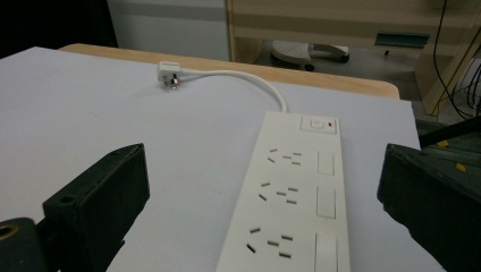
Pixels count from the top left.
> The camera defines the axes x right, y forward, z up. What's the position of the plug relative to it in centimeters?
-11.1, 38.8, 10.3
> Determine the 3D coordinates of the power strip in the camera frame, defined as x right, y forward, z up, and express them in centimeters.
3.4, 17.4, -7.1
